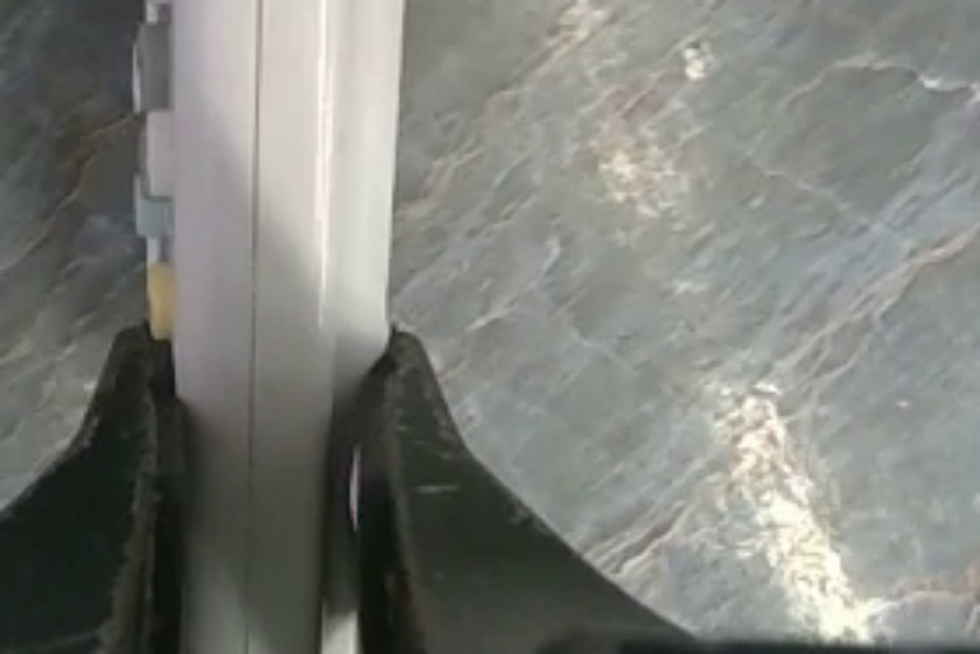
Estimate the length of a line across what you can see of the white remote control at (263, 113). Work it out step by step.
Real size: about 2.2 cm
Opposite edges: (145, 113), (397, 113)
Size in the image = 397 - 145 = 252 px
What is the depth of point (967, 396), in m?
0.191
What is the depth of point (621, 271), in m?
0.174
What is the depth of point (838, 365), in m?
0.185
